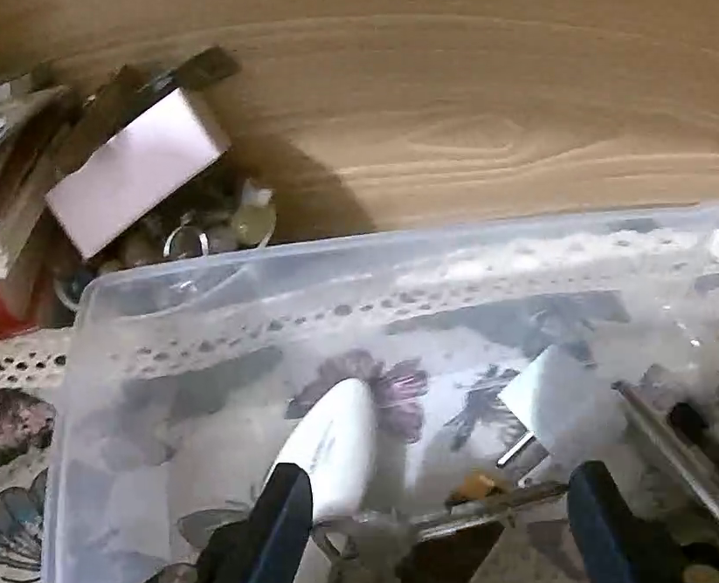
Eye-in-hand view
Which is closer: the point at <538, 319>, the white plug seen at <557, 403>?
white plug seen at <557, 403>
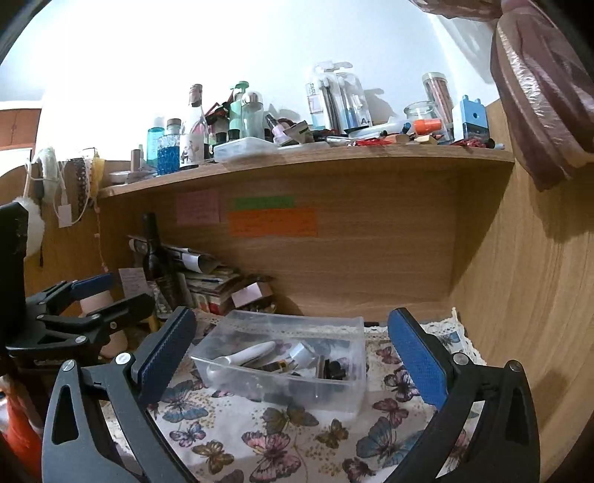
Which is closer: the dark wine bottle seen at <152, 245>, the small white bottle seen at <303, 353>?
small white bottle
